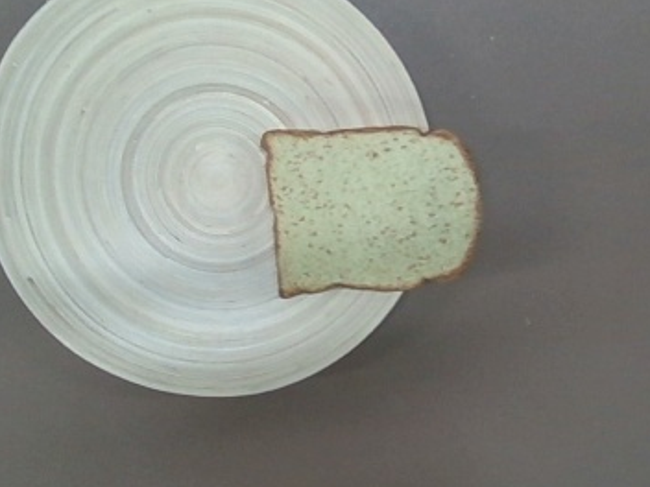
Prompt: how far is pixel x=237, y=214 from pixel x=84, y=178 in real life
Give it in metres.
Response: 0.107 meters

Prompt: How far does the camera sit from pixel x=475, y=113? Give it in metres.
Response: 0.517 meters

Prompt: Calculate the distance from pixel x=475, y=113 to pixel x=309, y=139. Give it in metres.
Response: 0.126 meters

